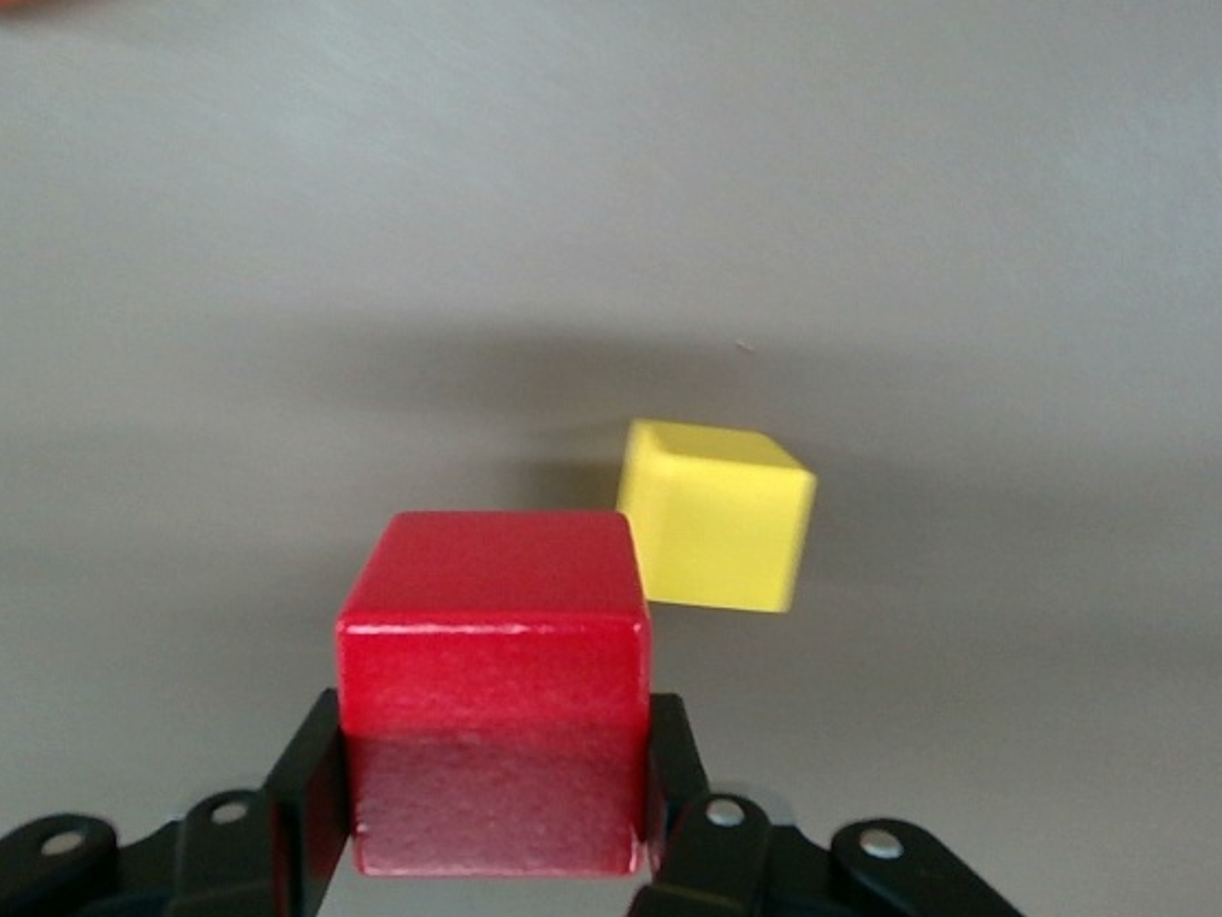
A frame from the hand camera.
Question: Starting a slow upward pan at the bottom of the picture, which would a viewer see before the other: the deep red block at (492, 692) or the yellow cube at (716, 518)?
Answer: the deep red block

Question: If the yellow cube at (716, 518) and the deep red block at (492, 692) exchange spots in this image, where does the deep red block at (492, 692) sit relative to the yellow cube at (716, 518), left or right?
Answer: right

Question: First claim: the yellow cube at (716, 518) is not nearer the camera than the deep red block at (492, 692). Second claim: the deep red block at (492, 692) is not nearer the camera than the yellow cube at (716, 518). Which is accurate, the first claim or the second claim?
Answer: the first claim

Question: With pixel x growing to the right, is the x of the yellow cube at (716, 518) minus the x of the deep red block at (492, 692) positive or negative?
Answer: positive

